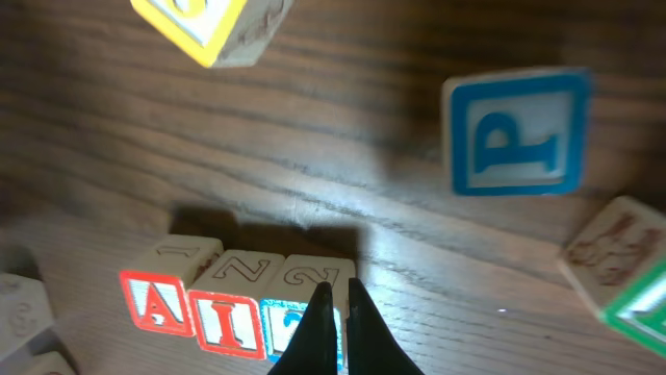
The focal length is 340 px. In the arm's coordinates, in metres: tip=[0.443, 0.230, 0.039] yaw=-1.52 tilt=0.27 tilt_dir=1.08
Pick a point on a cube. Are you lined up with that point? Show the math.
Cube: pixel (227, 290)
Going straight down, the gripper lands at: (356, 241)
Offset right in the image ≈ -0.044 m
Offset up in the image ≈ -0.013 m
Image right, in the arm's axes = (cos(yaw), sin(yaw)) = (cos(-1.52), sin(-1.52)) = (0.051, -0.999)
Image up, in the arm's axes = (-sin(yaw), cos(yaw)) = (0.999, 0.051)
Move = offset right · image right + offset up · image up = -0.044 · (0.051, -0.999) + (-0.013) · (0.999, 0.051) = (-0.015, 0.043) m
Target = tip + move = (0.443, 0.230) + (-0.015, 0.043) = (0.428, 0.273) m
Length of the move = √((-0.015)² + 0.043²) = 0.046 m
Lined up (within 0.02 m)? 0.046 ≥ 0.02, so no
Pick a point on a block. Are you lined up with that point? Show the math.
Block: pixel (514, 119)
Going straight down, the gripper lands at: (356, 241)
Offset right in the image ≈ 0.044 m
Offset up in the image ≈ 0.053 m
Image right, in the arm's axes = (cos(yaw), sin(yaw)) = (cos(-1.52), sin(-1.52)) = (0.051, -0.999)
Image up, in the arm's axes = (-sin(yaw), cos(yaw)) = (0.999, 0.051)
Move = offset right · image right + offset up · image up = 0.044 · (0.051, -0.999) + 0.053 · (0.999, 0.051) = (0.055, -0.041) m
Target = tip + move = (0.443, 0.230) + (0.055, -0.041) = (0.498, 0.189) m
Length of the move = √(0.055² + (-0.041)²) = 0.069 m
Lined up (within 0.02 m)? 0.069 ≥ 0.02, so no
